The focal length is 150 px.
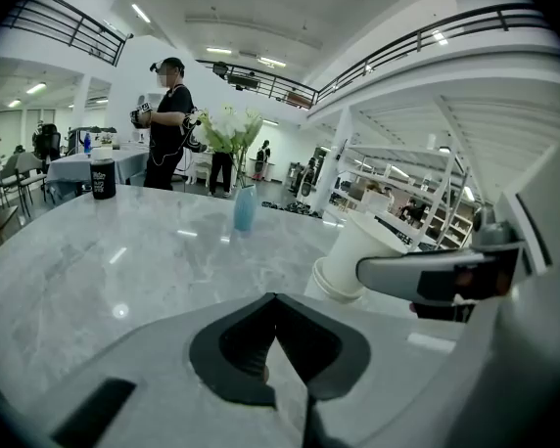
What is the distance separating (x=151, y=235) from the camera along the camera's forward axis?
0.846 ft

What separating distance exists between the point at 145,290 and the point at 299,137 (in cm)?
565.5

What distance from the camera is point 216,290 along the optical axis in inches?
8.21

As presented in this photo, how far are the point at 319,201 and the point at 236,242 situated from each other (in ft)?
9.280

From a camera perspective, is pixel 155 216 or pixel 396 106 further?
pixel 396 106

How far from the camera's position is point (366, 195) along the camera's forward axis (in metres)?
1.879

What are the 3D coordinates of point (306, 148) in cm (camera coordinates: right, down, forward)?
(97.8, -273.6, 494.0)

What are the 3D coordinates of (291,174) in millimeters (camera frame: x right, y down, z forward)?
(416, -1817, 5254)

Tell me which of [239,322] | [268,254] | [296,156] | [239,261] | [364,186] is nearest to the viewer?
[239,322]

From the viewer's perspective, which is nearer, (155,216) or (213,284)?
(213,284)

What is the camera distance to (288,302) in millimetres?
88

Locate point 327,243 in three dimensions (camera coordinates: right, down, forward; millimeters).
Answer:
(156, 63, 473)

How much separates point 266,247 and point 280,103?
5.263m

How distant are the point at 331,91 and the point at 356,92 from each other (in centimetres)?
194.0

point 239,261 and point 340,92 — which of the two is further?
point 340,92

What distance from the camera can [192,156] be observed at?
2669mm

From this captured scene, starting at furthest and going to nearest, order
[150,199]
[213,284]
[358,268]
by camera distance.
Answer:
[150,199] → [213,284] → [358,268]

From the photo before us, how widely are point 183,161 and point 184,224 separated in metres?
3.301

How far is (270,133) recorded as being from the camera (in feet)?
15.295

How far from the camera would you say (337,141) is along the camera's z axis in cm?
252.8

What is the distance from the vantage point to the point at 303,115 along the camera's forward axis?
4150mm

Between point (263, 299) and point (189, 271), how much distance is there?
7.61 inches

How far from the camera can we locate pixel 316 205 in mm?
3011
